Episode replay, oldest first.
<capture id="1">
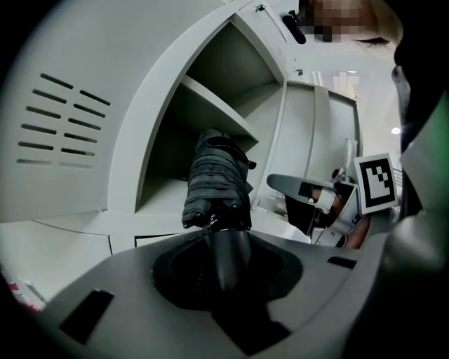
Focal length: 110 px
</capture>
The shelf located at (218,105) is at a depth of 18.4 centimetres.
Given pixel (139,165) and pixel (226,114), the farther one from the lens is pixel (226,114).
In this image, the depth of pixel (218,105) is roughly 18.5 centimetres.
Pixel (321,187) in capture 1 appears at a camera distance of 11.1 centimetres.
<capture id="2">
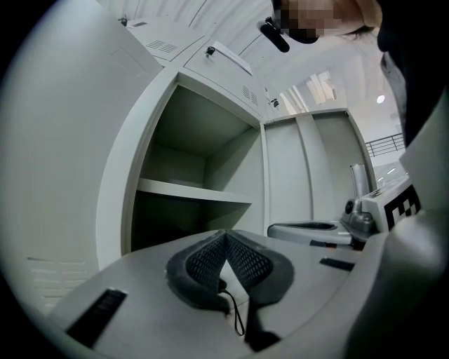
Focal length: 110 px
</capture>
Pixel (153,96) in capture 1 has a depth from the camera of 7.7 centimetres.
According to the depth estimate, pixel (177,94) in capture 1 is 16.3 centimetres from the camera.
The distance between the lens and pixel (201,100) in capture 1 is 17.3 centimetres.
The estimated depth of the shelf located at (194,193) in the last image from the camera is 19.0 centimetres.
